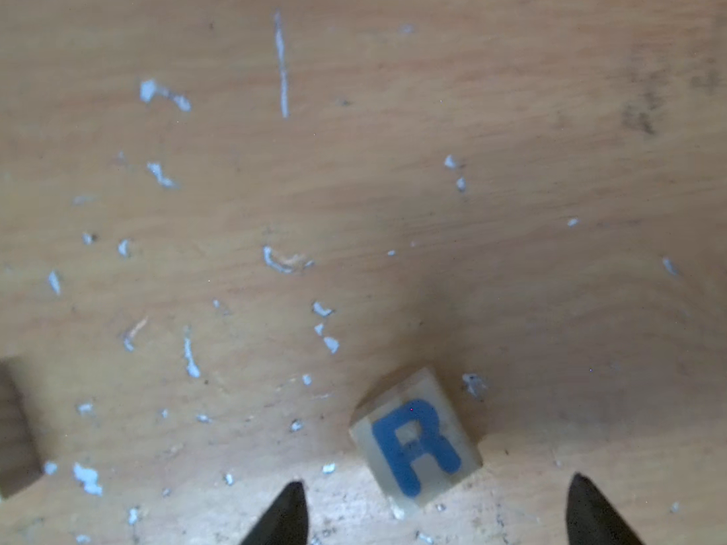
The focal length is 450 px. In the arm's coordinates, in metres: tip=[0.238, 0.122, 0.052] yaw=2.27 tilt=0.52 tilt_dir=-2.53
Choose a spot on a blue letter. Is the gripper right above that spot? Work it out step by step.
Blue letter: pixel (400, 454)
Where the gripper would land: (416, 448)
Gap right in the image: about -0.005 m
Gap up in the image: about -0.001 m
Image right, in the arm's axes = (cos(yaw), sin(yaw)) = (cos(2.27), sin(2.27)) = (-0.644, 0.765)
Image up, in the arm's axes = (-sin(yaw), cos(yaw)) = (-0.765, -0.644)
Move = gap right * image right + gap up * image up = -0.005 * (-0.644, 0.765) + (-0.001) * (-0.765, -0.644) = (0.004, -0.003) m
Target = tip + move = (0.238, 0.122) + (0.004, -0.003) = (0.242, 0.119) m
Length of the move = sqrt(0.004^2 + (-0.003)^2) = 0.005 m
Lined up (within 0.02 m)? 0.005 < 0.02, so yes
